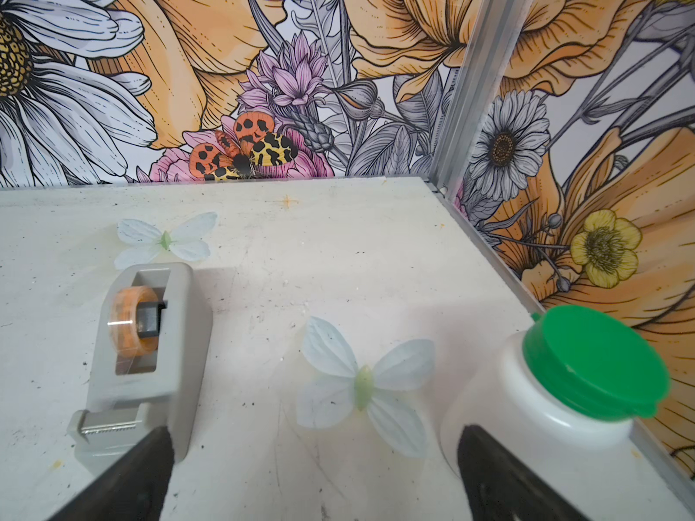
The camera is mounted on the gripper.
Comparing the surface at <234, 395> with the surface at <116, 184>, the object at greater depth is the surface at <116, 184>.
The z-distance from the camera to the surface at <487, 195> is 0.433 meters.
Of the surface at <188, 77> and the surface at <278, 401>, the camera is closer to the surface at <278, 401>.
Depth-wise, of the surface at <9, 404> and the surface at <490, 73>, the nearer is the surface at <9, 404>.
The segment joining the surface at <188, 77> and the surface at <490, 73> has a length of 0.373 meters.
